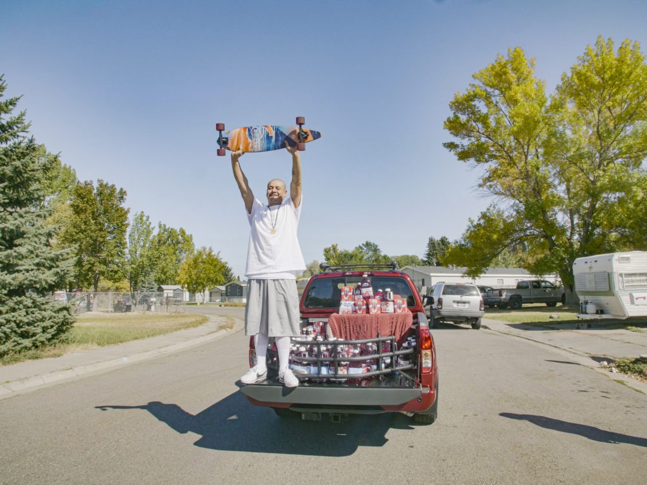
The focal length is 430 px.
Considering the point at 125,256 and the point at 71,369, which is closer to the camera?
the point at 71,369

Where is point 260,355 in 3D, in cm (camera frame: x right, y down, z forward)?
(-57, 103, 390)

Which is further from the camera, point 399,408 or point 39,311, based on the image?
point 39,311

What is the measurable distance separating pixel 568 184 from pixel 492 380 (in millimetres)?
22381

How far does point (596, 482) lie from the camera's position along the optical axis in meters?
3.17

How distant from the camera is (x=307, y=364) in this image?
13.2 feet

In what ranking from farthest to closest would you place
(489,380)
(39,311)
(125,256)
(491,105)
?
(125,256) > (491,105) > (39,311) > (489,380)

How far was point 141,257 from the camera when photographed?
118 ft

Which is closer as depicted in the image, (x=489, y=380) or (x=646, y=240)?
(x=489, y=380)

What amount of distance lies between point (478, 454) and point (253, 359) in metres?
2.20

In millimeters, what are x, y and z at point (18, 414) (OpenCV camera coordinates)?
(-3638, 2053, 5112)

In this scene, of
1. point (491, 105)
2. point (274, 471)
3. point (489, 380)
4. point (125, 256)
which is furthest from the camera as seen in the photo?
point (125, 256)

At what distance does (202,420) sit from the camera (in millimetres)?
4766

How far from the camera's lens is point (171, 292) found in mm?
63609

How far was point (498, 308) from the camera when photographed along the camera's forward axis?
3096cm

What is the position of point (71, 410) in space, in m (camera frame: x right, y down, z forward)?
(-3.10, 2.07, 5.27)

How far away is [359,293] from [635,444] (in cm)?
310

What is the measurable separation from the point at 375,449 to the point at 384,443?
21 centimetres

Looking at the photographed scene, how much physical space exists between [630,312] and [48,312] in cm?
1579

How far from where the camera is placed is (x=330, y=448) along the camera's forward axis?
3949 millimetres

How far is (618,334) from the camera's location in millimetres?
12790

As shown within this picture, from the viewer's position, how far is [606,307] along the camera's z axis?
1377 centimetres

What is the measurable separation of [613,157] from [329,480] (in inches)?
1024
